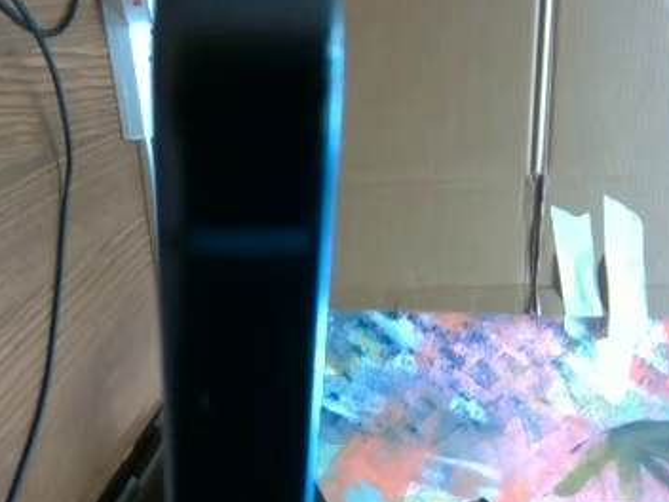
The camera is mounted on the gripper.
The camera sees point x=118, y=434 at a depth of 54.1 centimeters.
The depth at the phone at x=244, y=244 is 5.1 centimeters.
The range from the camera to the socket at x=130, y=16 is 50.3 centimeters.
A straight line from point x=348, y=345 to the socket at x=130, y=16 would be 70.4 centimeters long.
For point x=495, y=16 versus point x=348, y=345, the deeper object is point x=348, y=345.
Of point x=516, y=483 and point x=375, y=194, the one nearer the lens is point x=375, y=194.
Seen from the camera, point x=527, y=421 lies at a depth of 108.3 centimeters.
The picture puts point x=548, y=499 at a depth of 113.0 centimeters.
